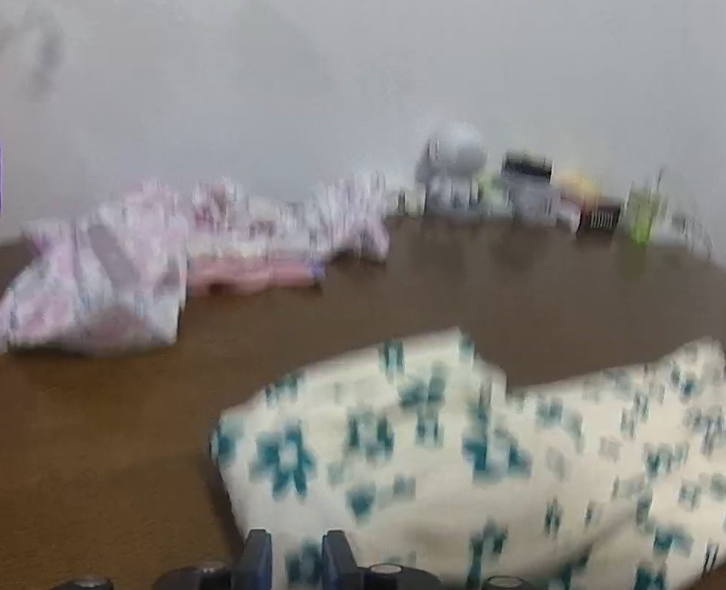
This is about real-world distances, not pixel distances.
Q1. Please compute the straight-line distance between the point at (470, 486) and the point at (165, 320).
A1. Around 23.4 centimetres, point to point.

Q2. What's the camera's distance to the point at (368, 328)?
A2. Depth: 39.6 centimetres.

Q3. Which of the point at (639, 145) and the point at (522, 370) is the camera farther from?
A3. The point at (639, 145) sits farther back.

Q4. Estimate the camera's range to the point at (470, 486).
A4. Roughly 17.9 centimetres.

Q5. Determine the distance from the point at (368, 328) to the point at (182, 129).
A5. That's roughly 39.7 centimetres.

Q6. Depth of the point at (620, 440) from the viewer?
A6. It's about 27.9 centimetres away.

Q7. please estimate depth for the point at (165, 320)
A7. That's 33.7 centimetres.

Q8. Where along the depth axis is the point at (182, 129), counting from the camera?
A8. The camera is 63.1 centimetres from the point at (182, 129).

